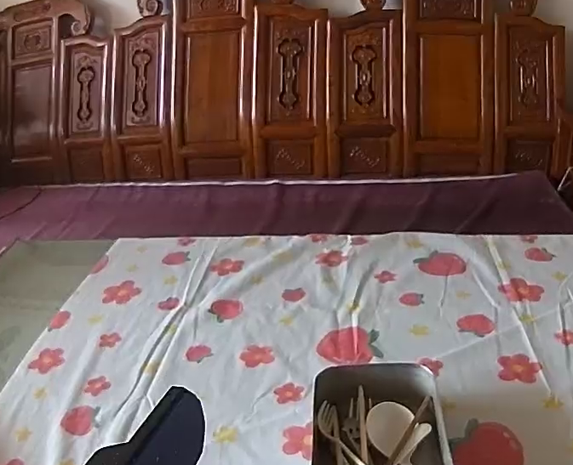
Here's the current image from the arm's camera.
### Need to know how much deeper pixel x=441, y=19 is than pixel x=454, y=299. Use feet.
2.2

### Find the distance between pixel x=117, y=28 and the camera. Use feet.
5.2

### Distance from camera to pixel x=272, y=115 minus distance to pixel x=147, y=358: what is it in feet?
2.8

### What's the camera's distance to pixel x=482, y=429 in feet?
1.6

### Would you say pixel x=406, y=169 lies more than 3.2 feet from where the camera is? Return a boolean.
True

